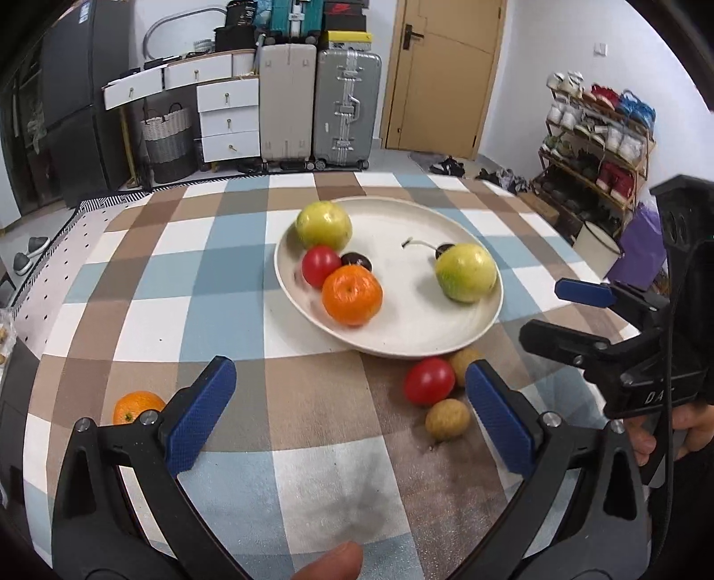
Is the orange @ (350,291) too wide for the fingers, given they open to 0.08 m? Return a boolean.
false
Work out the camera-relative left/right, up/down and forward/back move that takes the yellow-green fruit @ (323,222) to the spot where the white plate @ (417,323) is. I need it in meters.
right by 0.081, down by 0.088, back by 0.013
i need to know: does the red tomato @ (429,381) go farther from the camera or closer to the camera when it's moved to the yellow-green fruit @ (323,222)?
farther
what's the camera-frame offset from the orange @ (350,291) to the white plate @ (417,323) (left/right, up/down, forward/back)? I need it in meters.
right by 0.057, down by 0.029, forward by 0.027
